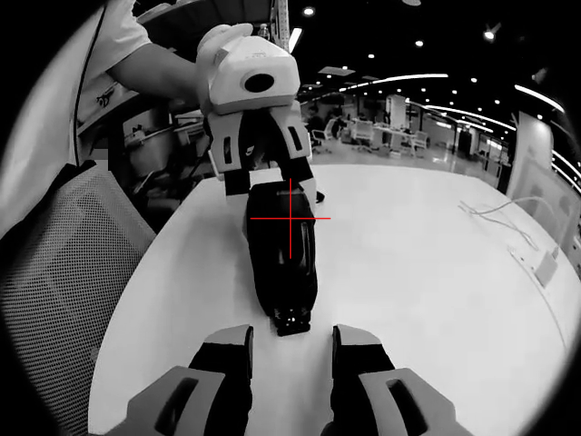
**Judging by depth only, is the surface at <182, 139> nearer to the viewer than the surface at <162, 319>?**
No

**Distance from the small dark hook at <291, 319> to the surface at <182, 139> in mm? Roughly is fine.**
1308 mm

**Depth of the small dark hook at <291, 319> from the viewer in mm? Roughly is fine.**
127 mm

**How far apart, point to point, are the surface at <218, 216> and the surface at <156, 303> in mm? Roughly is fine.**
176 mm

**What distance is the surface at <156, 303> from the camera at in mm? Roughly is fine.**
145 mm

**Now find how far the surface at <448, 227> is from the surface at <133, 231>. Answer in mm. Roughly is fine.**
485 mm

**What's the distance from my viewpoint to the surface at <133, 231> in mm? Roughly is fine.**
224 mm

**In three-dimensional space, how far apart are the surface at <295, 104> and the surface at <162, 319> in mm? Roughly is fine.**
242 mm

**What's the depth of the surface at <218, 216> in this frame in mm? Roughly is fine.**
293 mm

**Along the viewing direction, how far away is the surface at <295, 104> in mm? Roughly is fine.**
164 mm

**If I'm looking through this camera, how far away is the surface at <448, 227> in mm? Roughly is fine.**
224 mm

